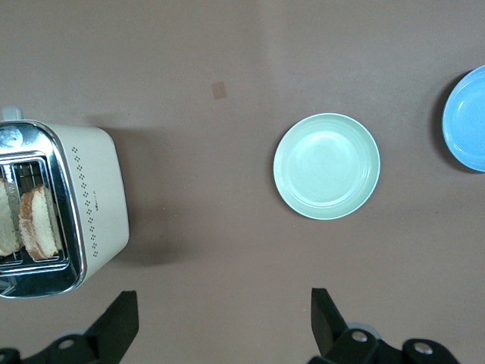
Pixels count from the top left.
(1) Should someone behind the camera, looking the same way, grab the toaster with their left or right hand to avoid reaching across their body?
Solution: left
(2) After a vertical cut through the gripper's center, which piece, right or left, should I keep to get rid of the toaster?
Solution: right
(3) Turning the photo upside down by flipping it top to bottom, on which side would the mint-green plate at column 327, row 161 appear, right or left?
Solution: right
